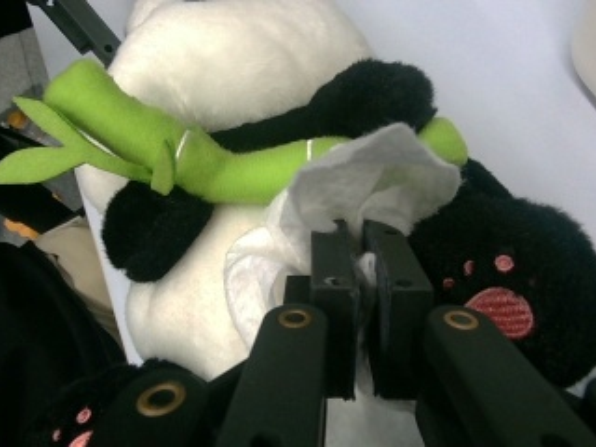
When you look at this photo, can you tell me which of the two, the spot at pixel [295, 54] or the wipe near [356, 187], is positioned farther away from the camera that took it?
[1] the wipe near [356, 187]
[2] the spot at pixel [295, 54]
2
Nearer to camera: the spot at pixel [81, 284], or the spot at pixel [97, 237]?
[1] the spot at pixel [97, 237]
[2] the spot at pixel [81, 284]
1
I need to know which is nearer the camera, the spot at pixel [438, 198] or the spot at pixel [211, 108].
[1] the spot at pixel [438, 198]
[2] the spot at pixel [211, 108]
1
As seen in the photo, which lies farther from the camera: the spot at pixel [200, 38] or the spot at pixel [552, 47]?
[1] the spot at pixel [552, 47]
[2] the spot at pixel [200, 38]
1
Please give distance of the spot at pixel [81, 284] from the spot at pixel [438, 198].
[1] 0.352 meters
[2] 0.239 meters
1
